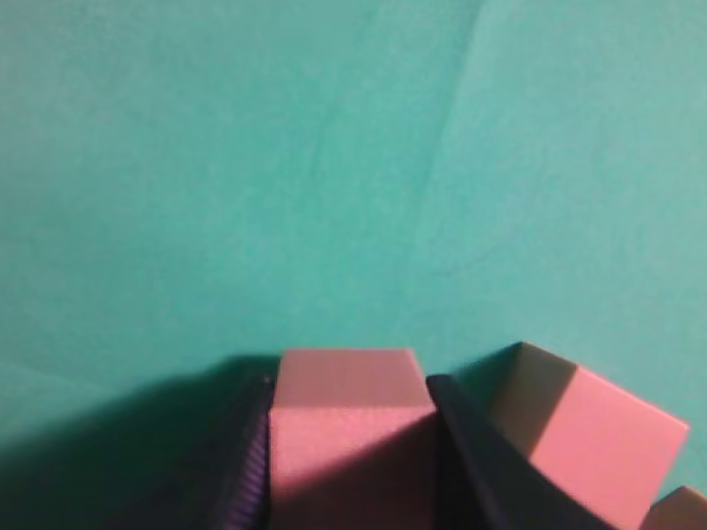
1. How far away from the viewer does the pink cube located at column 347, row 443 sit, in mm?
Around 102 mm
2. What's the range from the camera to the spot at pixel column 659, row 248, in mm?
Around 158 mm
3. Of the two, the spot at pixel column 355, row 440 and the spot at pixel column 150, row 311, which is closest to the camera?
The spot at pixel column 355, row 440
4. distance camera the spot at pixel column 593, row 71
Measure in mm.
Around 154 mm
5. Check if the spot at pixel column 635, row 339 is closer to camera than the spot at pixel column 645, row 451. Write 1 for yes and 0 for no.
0
